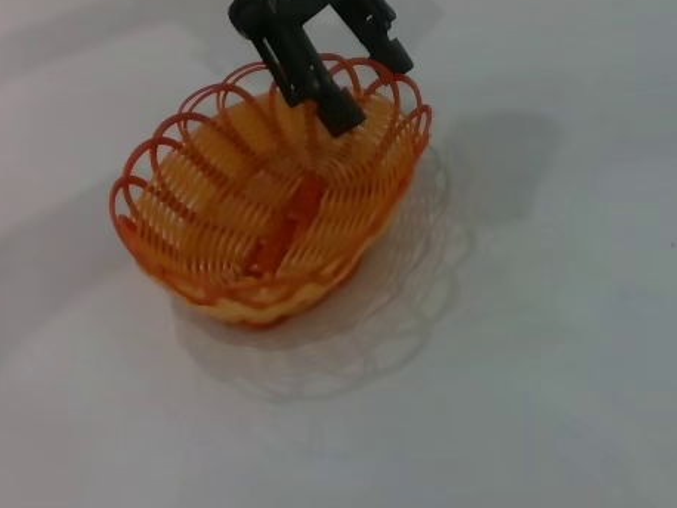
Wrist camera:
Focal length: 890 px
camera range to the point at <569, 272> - 380 millimetres
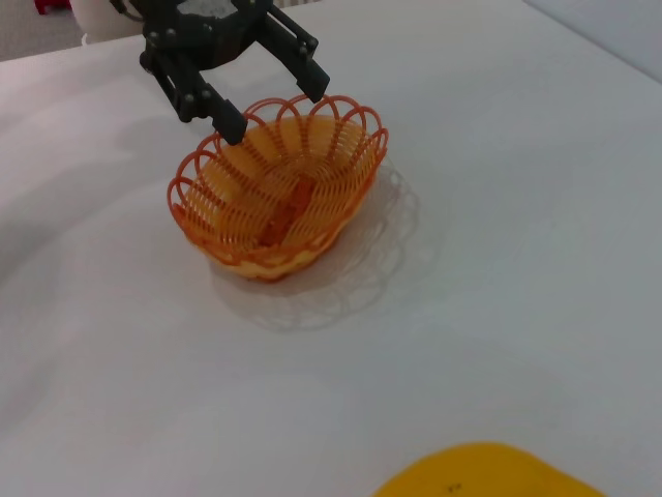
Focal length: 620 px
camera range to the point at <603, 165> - 444 millimetres
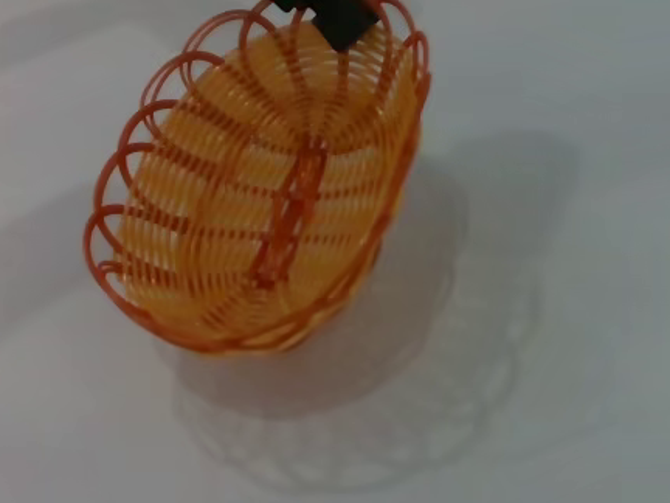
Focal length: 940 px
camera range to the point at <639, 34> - 552 millimetres
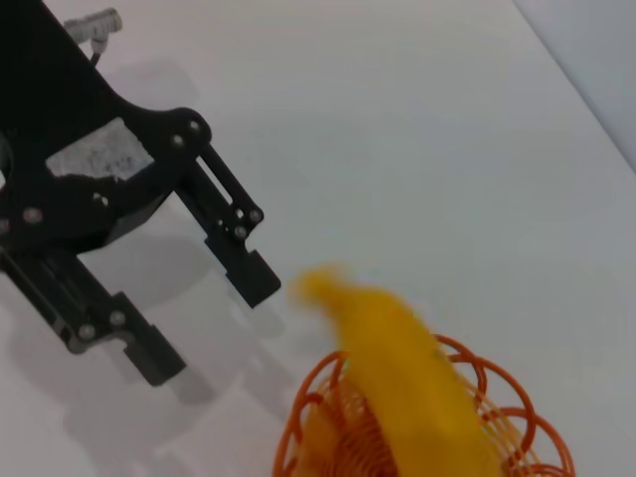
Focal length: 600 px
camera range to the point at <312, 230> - 337 millimetres
